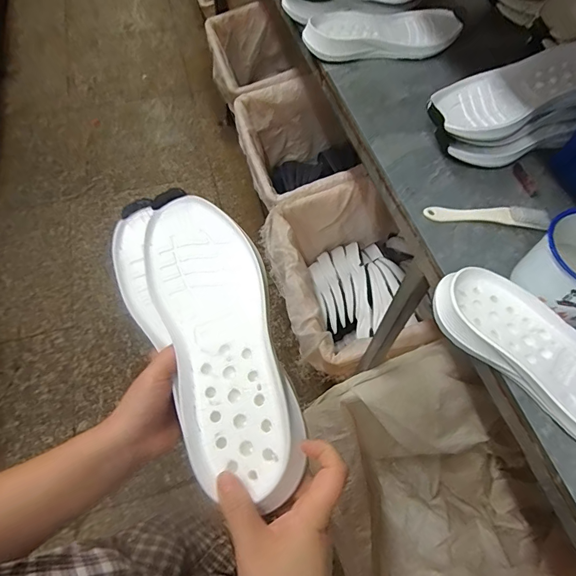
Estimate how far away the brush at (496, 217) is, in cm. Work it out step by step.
Edges: (423, 209), (550, 220)
Actual span across the view ~ 17.0 cm
Span in pixels = sqrt((550 - 423)**2 + (220 - 209)**2) = 127 px
Focal length ~ 410 px
Depth = focal length * actual span / span in pixels = 410 * 17.0 / 127 = 54.9 cm
